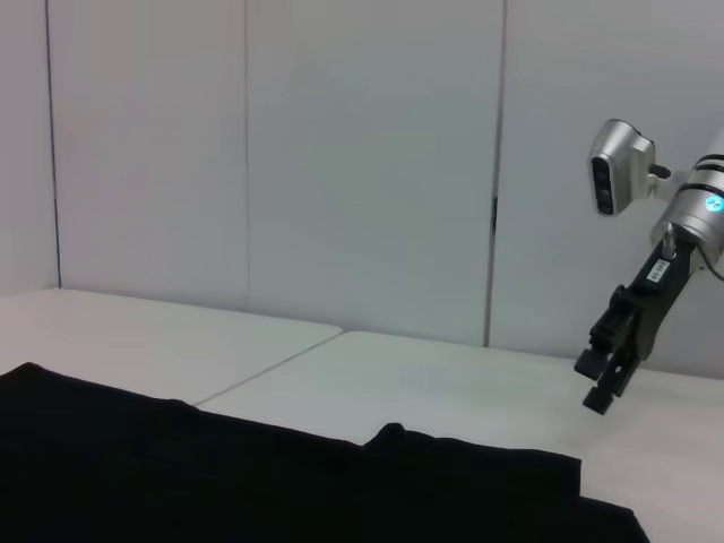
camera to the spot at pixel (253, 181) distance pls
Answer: About 91.9 cm
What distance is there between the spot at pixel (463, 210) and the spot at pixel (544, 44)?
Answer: About 19.9 cm
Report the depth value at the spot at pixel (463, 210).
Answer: About 81.1 cm
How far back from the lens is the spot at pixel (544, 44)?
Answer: About 74.3 cm
